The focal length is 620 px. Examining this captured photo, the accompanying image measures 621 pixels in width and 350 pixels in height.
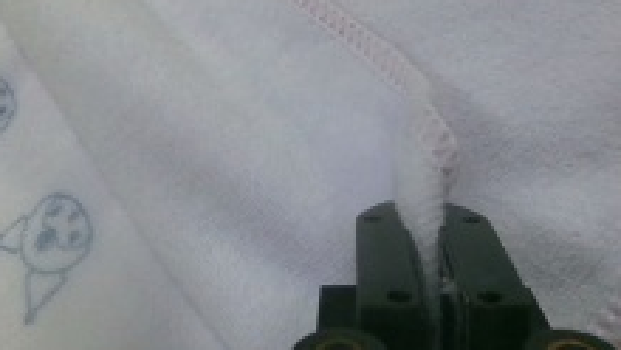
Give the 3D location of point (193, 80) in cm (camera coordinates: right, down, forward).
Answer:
(-2.9, -2.4, 16.2)

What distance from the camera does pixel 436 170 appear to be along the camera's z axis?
10.3 centimetres

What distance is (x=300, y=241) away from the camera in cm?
11.8

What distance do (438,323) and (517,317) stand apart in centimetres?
1.5

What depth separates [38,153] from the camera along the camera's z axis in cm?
18.4

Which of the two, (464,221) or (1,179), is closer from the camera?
(464,221)

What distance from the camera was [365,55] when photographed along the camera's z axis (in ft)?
0.459

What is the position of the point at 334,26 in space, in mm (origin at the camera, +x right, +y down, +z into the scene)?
(6, -36, 152)

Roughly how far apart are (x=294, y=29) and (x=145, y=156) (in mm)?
50

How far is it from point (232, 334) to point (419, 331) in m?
0.051

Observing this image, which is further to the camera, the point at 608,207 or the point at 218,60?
the point at 218,60

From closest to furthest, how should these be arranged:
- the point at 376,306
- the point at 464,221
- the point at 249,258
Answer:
the point at 376,306
the point at 464,221
the point at 249,258

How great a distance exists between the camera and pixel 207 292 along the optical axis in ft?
0.412

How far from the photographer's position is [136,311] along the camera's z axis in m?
0.138

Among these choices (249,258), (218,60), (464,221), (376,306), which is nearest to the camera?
(376,306)

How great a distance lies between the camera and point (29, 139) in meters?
0.188

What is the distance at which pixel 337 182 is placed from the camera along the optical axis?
122 millimetres

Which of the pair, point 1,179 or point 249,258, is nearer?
point 249,258

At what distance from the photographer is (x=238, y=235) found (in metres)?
0.129

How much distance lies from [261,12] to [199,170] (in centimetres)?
5.2

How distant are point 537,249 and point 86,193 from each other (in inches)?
4.77

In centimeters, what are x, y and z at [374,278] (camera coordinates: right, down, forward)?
(0.9, 1.4, 8.1)
